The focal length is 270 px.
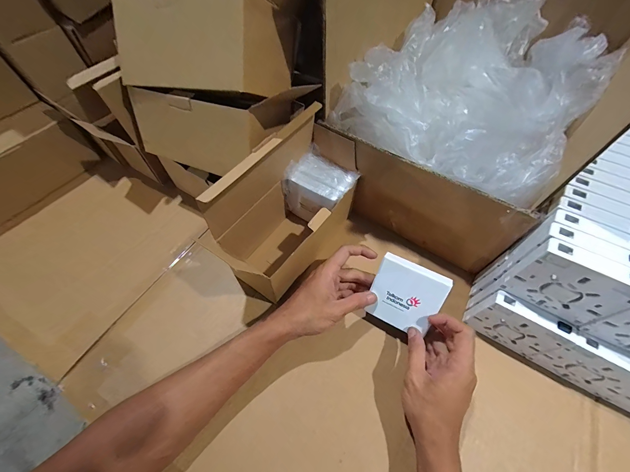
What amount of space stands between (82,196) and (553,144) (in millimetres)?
732

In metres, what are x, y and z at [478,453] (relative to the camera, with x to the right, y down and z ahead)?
(0.190, 0.254, 0.317)

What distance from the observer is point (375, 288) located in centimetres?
36.0

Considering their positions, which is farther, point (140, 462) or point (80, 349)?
point (80, 349)

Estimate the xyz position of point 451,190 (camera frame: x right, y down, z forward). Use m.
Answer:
(0.174, -0.057, 0.347)

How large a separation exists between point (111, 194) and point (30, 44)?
0.855 ft

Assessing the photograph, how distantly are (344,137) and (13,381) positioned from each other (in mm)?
1396

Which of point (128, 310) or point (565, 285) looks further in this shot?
point (128, 310)

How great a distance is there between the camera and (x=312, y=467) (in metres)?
0.305

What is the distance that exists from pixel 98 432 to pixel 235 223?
25.3cm

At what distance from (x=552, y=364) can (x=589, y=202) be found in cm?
20.6

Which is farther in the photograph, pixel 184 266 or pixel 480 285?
pixel 184 266

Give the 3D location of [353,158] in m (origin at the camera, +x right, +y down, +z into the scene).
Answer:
(0.057, -0.115, 0.401)

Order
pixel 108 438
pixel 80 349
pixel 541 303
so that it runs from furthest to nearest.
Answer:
1. pixel 80 349
2. pixel 541 303
3. pixel 108 438

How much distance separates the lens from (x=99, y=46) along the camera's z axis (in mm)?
532

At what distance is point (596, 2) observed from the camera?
36.1cm

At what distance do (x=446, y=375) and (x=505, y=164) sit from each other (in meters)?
0.246

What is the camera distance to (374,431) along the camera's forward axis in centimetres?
32.0

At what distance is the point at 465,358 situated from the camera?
0.290m

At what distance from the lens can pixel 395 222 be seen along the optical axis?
0.448 m

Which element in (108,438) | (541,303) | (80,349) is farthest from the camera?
(80,349)

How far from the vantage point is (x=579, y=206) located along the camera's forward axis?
288mm

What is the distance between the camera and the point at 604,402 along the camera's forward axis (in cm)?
34.1
